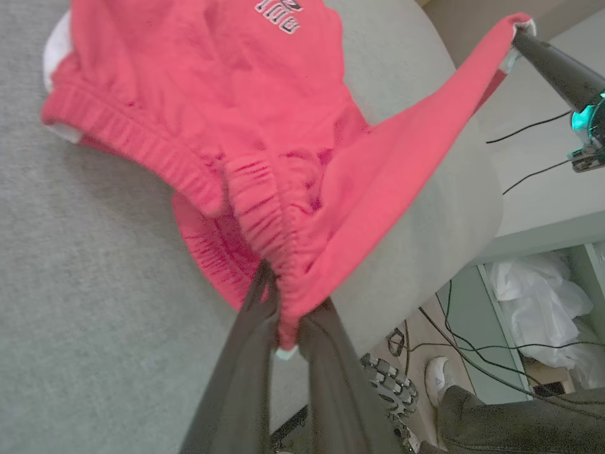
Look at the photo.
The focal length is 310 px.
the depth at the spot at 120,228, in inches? The distance between the lens and the spot at 120,228 is 5.9in.
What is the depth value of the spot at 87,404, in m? The range from the camera to the spot at 87,404 is 0.127m.
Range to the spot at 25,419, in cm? Looking through the camera, the spot at 25,419 is about 11.2cm away.
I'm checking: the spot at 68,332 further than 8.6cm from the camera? Yes.
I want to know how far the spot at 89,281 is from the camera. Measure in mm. The estimated depth of the spot at 89,281 from the camera is 137mm.
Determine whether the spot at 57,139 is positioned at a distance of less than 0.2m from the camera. Yes.
